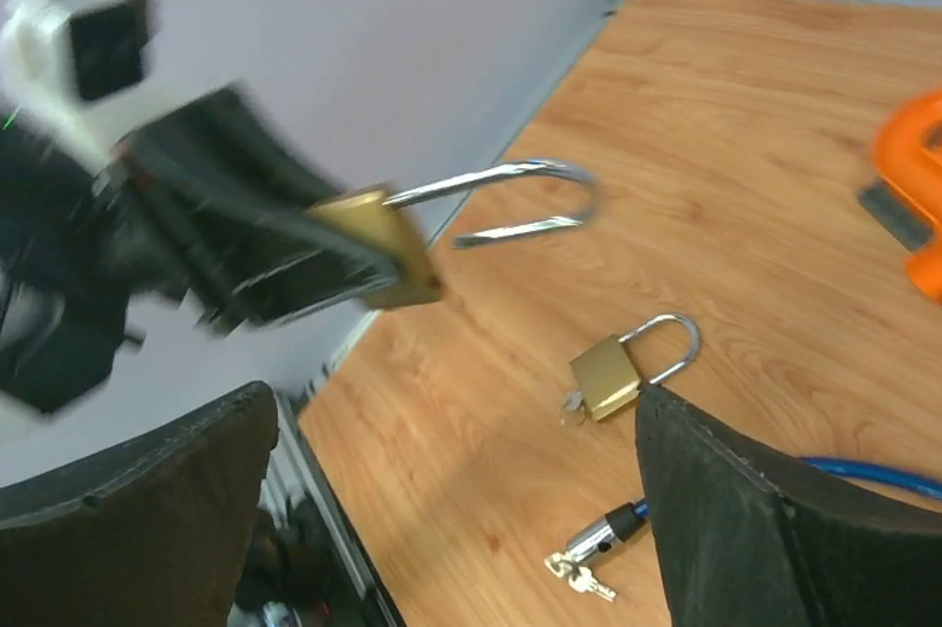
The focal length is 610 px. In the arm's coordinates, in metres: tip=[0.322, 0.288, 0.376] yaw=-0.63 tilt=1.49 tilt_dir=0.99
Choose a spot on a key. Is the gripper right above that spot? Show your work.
Key: at (582, 580)
Going straight down, the gripper lands at: (775, 610)
Offset right in the picture ≈ -0.135 m
Offset up in the picture ≈ 0.035 m
Picture right, in the arm's axes = (cos(yaw), sin(yaw)) = (cos(-0.63), sin(-0.63)) = (0.808, -0.589)
Picture up, in the arm's axes = (-sin(yaw), cos(yaw)) = (0.589, 0.808)
Move = offset right × picture right + offset up × picture up = -0.135 × (0.808, -0.589) + 0.035 × (0.589, 0.808) = (-0.088, 0.108) m
Goal = tip + move = (0.322, 0.288) + (-0.088, 0.108) = (0.234, 0.396) m
Distance to move = √((-0.088)² + 0.108²) = 0.139 m
Lined up (within 0.02 m)? 0.139 ≥ 0.02, so no
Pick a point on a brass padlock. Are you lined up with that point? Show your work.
Brass padlock: at (602, 369)
Going straight down, the gripper lands at: (775, 610)
Offset right in the picture ≈ -0.088 m
Offset up in the picture ≈ 0.201 m
Picture right, in the arm's axes = (cos(yaw), sin(yaw)) = (cos(-0.63), sin(-0.63)) = (0.808, -0.589)
Picture up, in the arm's axes = (-sin(yaw), cos(yaw)) = (0.589, 0.808)
Move = offset right × picture right + offset up × picture up = -0.088 × (0.808, -0.589) + 0.201 × (0.589, 0.808) = (0.047, 0.214) m
Goal = tip + move = (0.322, 0.288) + (0.047, 0.214) = (0.369, 0.502) m
Distance to move = √(0.047² + 0.214²) = 0.219 m
Lined up (within 0.02 m)? 0.219 ≥ 0.02, so no
